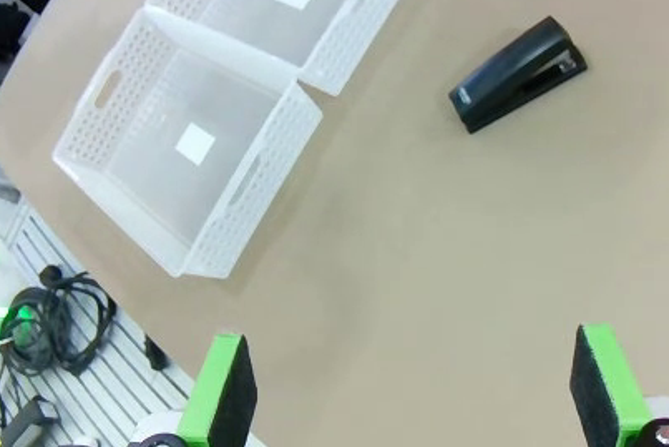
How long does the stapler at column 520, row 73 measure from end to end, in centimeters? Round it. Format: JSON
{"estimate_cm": 11}
